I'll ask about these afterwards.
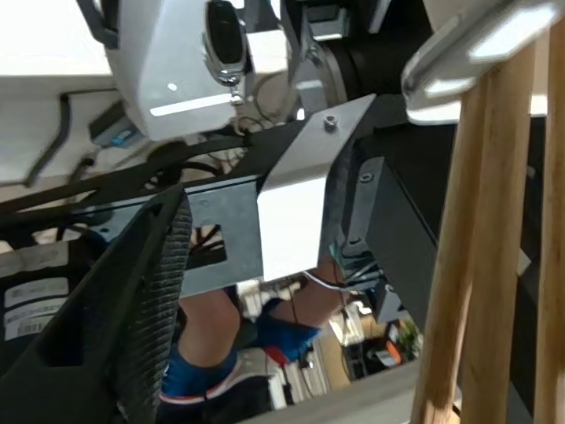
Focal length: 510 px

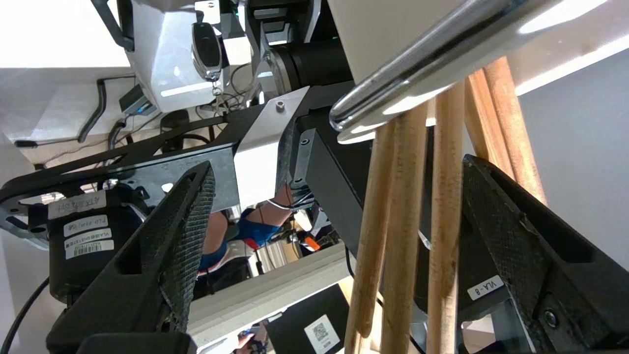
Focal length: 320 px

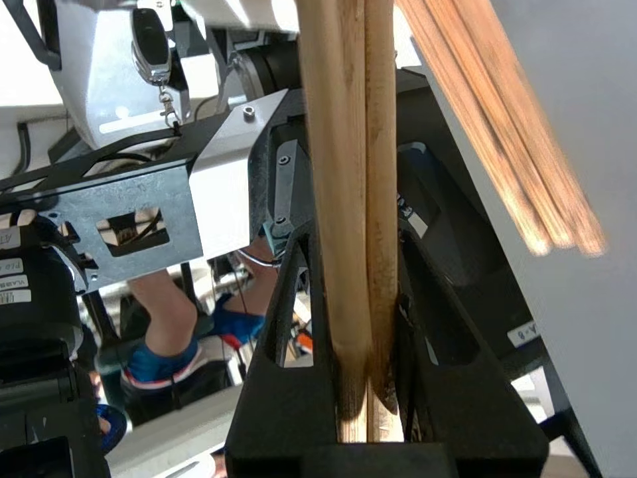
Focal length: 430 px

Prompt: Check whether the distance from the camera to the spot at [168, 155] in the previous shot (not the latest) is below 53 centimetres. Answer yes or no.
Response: Yes.

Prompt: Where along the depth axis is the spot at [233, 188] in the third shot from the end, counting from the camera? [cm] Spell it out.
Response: Thirty-four centimetres.

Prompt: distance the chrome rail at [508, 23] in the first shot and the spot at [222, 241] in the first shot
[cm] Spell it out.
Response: Thirty-three centimetres.

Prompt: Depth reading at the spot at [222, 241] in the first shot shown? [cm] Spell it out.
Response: Thirty-nine centimetres.

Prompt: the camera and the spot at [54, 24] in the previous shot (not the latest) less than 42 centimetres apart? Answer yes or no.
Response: No.

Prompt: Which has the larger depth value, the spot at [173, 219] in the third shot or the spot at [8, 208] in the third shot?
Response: The spot at [173, 219] in the third shot.

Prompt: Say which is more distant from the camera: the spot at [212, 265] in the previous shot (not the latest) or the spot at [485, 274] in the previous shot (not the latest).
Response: The spot at [212, 265] in the previous shot (not the latest).

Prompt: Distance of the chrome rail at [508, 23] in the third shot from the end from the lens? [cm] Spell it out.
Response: Eight centimetres.

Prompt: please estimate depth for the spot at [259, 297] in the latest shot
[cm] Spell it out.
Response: One hundred thirty-seven centimetres.

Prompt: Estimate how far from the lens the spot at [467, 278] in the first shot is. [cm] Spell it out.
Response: Nine centimetres.

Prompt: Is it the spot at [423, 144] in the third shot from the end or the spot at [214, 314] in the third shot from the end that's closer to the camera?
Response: The spot at [423, 144] in the third shot from the end.

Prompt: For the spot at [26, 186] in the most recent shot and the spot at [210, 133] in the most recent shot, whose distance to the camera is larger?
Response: The spot at [210, 133] in the most recent shot.

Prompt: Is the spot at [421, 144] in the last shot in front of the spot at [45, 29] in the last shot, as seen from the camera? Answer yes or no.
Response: Yes.

